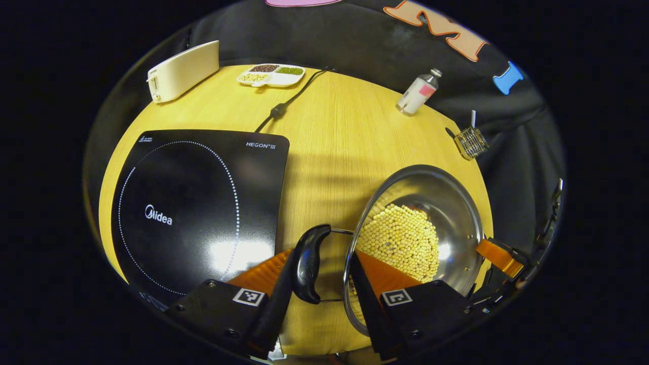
The wood-grain table near (334, 132) to the curved black handle near (308, 263), how far? Use millimeters.
Answer: 239mm
Give an estimate of the distance between pixel (273, 254) and the glossy black induction cooktop near (197, 203). Use millimeters.
Answer: 88mm
Tell me how much more distant the wood-grain table near (334, 132) is than the glossy black induction cooktop near (197, 203). Use millimeters.
Answer: 155mm
What's the depth of pixel (357, 207) in this frame? Use millimeters.
Answer: 216mm
